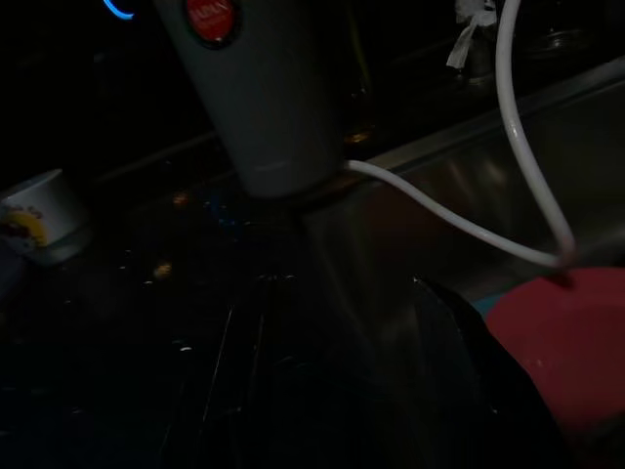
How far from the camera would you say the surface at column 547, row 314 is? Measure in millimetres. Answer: Estimated at 363 mm.
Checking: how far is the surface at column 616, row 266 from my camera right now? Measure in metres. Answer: I'd estimate 0.456 m.
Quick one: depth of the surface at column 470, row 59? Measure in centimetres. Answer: 44.3 cm or so.
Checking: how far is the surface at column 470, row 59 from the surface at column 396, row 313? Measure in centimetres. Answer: About 29.2 cm, straight-line.
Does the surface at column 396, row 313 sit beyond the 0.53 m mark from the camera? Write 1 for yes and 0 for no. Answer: 0
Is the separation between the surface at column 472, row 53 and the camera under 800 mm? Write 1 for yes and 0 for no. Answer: 1
